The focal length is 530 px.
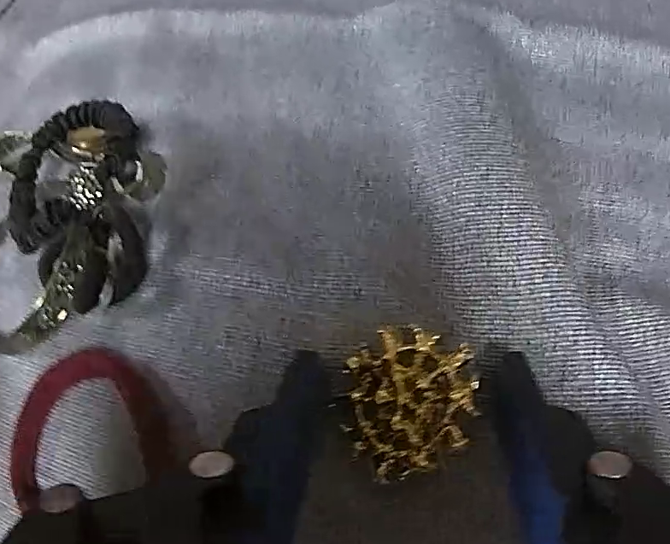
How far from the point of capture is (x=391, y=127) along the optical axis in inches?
6.15

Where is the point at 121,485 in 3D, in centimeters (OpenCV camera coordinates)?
(-5.7, 5.6, 12.3)

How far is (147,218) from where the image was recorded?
0.158 metres

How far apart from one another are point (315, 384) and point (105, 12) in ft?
0.753

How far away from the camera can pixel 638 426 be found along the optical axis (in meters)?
0.103

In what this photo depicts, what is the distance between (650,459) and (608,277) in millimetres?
50

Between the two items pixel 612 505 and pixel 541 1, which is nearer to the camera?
pixel 612 505

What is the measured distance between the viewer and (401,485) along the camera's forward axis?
0.370 feet

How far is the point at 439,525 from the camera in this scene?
107mm

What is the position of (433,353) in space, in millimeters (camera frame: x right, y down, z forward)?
(22, 18, 115)

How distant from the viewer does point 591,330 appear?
11.4 centimetres

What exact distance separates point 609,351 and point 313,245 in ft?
0.269

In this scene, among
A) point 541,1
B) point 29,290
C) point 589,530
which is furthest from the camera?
point 541,1

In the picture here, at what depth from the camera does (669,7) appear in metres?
0.175

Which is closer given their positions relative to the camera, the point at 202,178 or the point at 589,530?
the point at 589,530

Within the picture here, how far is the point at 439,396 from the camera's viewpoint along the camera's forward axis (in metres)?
0.111

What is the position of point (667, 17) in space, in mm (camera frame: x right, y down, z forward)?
(139, -107, 171)

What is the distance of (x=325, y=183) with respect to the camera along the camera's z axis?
0.502 feet

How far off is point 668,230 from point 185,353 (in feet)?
0.464

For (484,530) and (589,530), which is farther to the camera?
(484,530)

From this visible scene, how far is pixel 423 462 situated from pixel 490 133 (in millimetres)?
95

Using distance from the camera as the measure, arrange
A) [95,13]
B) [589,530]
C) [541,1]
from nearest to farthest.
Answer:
[589,530]
[541,1]
[95,13]

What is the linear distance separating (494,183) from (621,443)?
78mm
